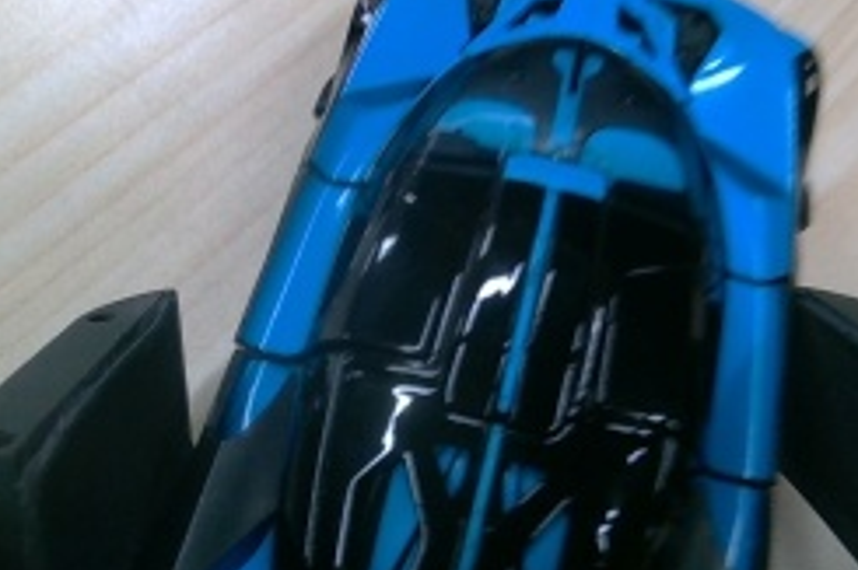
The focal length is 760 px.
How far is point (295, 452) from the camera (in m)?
0.07
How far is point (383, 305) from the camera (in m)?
0.08
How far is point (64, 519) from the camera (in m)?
0.07
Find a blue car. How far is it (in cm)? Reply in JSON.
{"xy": [481, 515], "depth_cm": 7.0}
